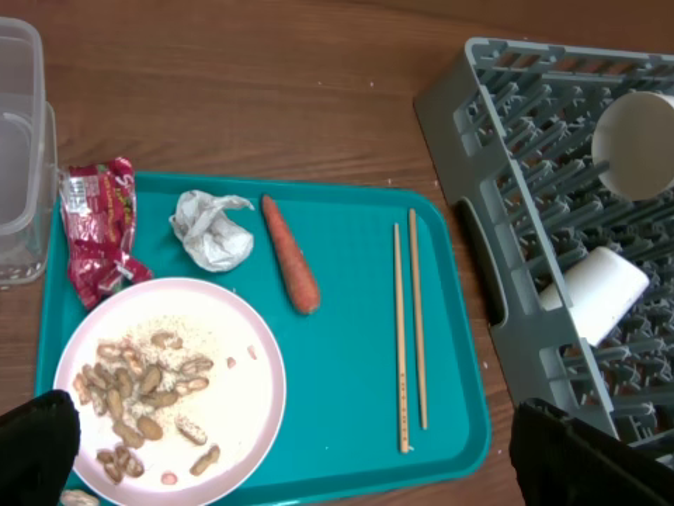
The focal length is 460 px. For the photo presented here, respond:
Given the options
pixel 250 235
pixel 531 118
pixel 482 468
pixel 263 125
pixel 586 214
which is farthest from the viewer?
pixel 531 118

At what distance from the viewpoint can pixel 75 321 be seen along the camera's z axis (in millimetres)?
370

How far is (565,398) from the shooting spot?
47.1 centimetres

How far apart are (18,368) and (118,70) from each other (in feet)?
1.055

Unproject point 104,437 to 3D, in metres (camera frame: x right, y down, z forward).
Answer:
(-0.186, 0.147, 0.346)

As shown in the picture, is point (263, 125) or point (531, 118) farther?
point (531, 118)

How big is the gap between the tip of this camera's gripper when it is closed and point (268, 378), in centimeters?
32.7

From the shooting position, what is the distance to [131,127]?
1.505 feet

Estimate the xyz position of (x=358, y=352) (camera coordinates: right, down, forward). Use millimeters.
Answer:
(20, 99, 461)

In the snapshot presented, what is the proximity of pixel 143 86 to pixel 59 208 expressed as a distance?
0.177 m

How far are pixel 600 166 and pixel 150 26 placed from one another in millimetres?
517

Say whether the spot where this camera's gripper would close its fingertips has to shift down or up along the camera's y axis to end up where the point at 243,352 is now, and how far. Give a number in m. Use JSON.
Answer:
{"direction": "down", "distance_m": 0.056}

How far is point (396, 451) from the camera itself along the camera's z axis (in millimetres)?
440

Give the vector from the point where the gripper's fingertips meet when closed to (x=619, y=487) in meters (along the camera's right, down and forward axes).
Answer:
(0.050, 0.000, -0.026)

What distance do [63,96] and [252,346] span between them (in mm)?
321

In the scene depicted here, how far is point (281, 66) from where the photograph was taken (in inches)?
22.16

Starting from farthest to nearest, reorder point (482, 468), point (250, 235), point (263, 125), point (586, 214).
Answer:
point (586, 214) > point (263, 125) > point (482, 468) > point (250, 235)

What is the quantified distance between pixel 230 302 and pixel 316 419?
134 millimetres

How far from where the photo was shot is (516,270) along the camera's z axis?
504mm

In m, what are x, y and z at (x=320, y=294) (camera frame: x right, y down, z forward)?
(-0.018, 0.042, 0.468)

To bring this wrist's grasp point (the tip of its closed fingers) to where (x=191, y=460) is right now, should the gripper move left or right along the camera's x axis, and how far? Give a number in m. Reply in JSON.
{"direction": "left", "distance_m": 0.111}

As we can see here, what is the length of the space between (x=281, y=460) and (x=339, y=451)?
5.5cm

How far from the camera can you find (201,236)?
0.402 metres

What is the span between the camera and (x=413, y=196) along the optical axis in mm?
543

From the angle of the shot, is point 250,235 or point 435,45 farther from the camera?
point 435,45

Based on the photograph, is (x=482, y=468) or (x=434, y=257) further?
(x=434, y=257)

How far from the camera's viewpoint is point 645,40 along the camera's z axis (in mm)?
851
